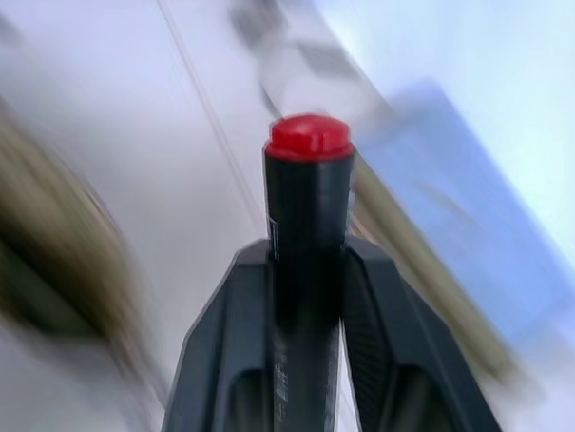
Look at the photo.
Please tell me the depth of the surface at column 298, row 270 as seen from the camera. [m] The surface at column 298, row 270 sits about 0.084 metres away.
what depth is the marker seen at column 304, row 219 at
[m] It's roughly 0.079 metres from the lens.
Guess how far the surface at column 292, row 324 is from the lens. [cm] About 9.0 centimetres.
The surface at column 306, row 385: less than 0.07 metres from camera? no
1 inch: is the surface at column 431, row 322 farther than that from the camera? yes
